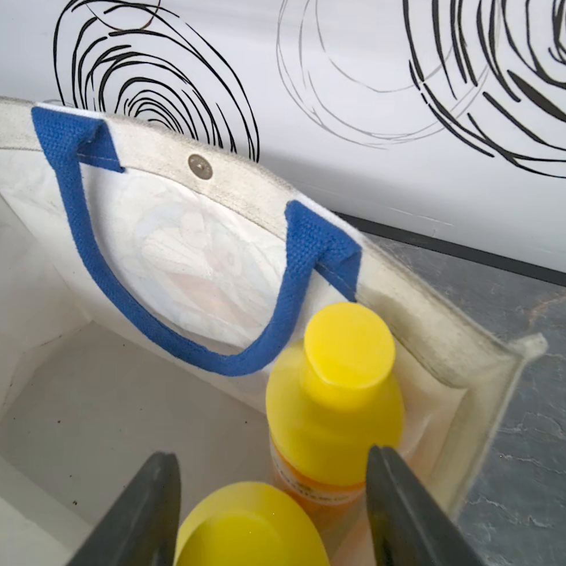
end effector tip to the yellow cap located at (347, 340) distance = 1.6 in
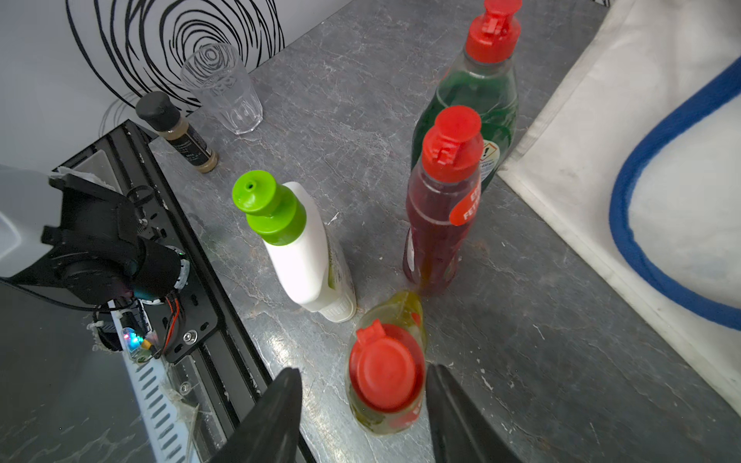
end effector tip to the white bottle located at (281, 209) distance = 3.4 in
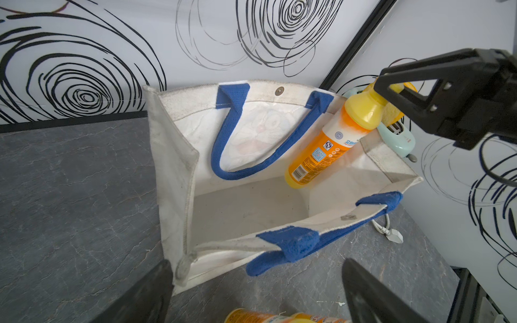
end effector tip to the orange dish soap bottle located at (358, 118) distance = 8.7 in
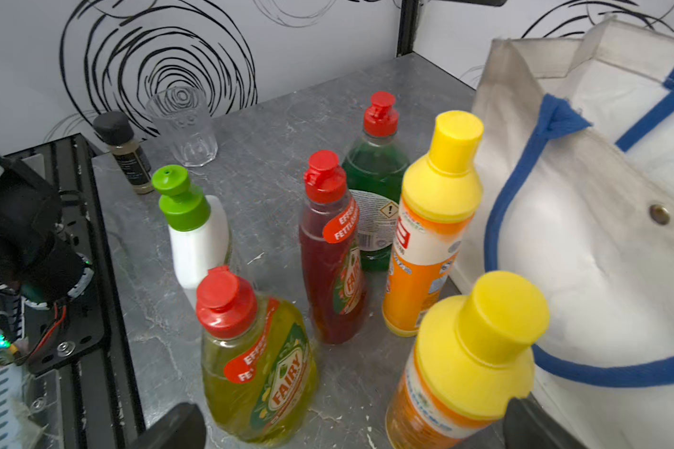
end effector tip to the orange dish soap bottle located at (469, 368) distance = 2.4 in
